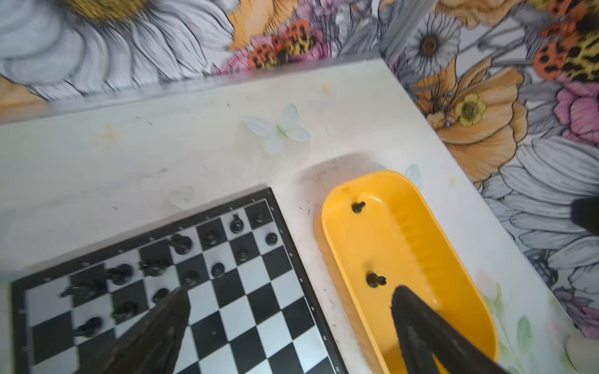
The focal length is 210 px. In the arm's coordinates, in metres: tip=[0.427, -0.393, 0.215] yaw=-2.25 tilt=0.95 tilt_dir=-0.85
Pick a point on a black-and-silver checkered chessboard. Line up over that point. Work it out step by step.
Black-and-silver checkered chessboard: pixel (256, 329)
Spot straight below the gripper: (256, 297)
Gap right in the picture ~ 0.002 m
Gap up in the picture ~ -0.030 m
Picture right, in the arm's axes = (cos(yaw), sin(yaw)) = (cos(-2.25), sin(-2.25)) = (-0.628, -0.778)
Picture up, in the arm's axes = (-sin(yaw), cos(yaw)) = (0.778, -0.628)
Move = gap right * picture right + gap up * picture up = 0.002 * (-0.628, -0.778) + (-0.030) * (0.778, -0.628) = (-0.025, 0.017) m
Goal = tip + move = (0.427, -0.393) + (-0.025, 0.017) = (0.402, -0.376) m
Length of the move = sqrt((-0.025)**2 + 0.017**2) = 0.030 m
Lined up before moving (within 0.02 m)? 0.030 >= 0.02, so no
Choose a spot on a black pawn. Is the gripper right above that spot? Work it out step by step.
Black pawn: pixel (182, 243)
Spot straight below the gripper: (256, 297)
Gap right in the picture ~ -0.091 m
Gap up in the picture ~ 0.054 m
Picture right, in the arm's axes = (cos(yaw), sin(yaw)) = (cos(-2.25), sin(-2.25)) = (-0.628, -0.778)
Picture up, in the arm's axes = (-sin(yaw), cos(yaw)) = (0.778, -0.628)
Move = gap right * picture right + gap up * picture up = -0.091 * (-0.628, -0.778) + 0.054 * (0.778, -0.628) = (0.099, 0.037) m
Goal = tip + move = (0.427, -0.393) + (0.099, 0.037) = (0.526, -0.356) m
Length of the move = sqrt(0.099**2 + 0.037**2) = 0.106 m
Lined up (within 0.02 m)? 0.106 >= 0.02, so no
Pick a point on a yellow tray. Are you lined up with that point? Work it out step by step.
Yellow tray: pixel (390, 240)
Spot straight below the gripper: (256, 297)
Gap right in the picture ~ 0.208 m
Gap up in the picture ~ 0.072 m
Picture right, in the arm's axes = (cos(yaw), sin(yaw)) = (cos(-2.25), sin(-2.25)) = (-0.628, -0.778)
Picture up, in the arm's axes = (-sin(yaw), cos(yaw)) = (0.778, -0.628)
Move = gap right * picture right + gap up * picture up = 0.208 * (-0.628, -0.778) + 0.072 * (0.778, -0.628) = (-0.075, -0.207) m
Goal = tip + move = (0.427, -0.393) + (-0.075, -0.207) = (0.352, -0.600) m
Length of the move = sqrt((-0.075)**2 + (-0.207)**2) = 0.220 m
Lined up (within 0.02 m)? 0.220 >= 0.02, so no
